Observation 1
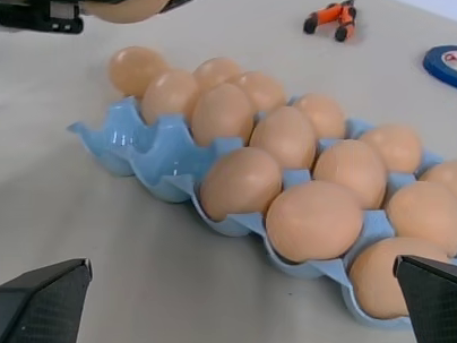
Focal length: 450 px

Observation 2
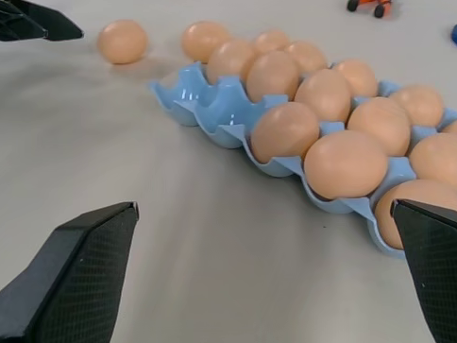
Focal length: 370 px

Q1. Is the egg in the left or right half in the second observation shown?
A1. right

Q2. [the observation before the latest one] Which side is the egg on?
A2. right

